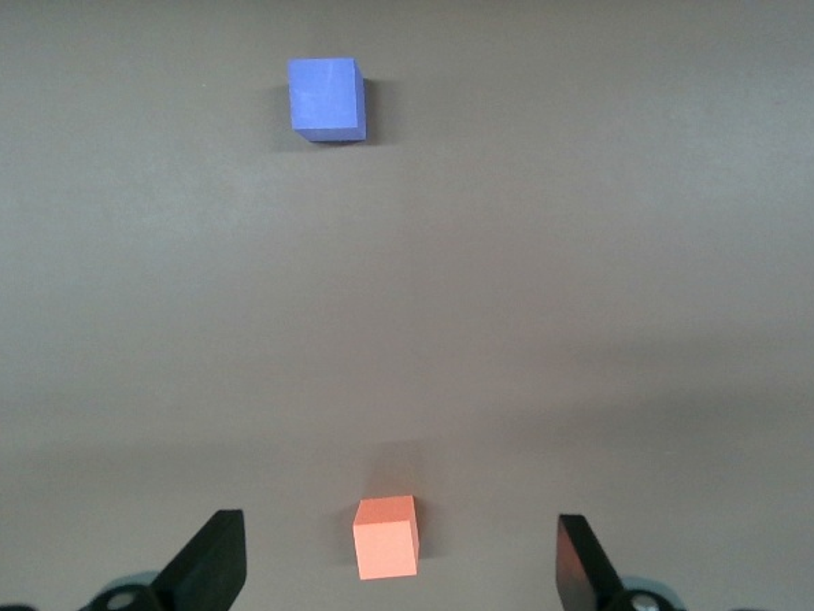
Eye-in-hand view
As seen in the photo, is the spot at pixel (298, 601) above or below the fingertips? In the photo, the spot at pixel (298, 601) is below the fingertips.
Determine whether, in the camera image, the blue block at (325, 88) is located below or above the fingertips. In the camera image, the blue block at (325, 88) is above the fingertips.
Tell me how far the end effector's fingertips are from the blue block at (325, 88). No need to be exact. Around 43 centimeters to the blue block at (325, 88).
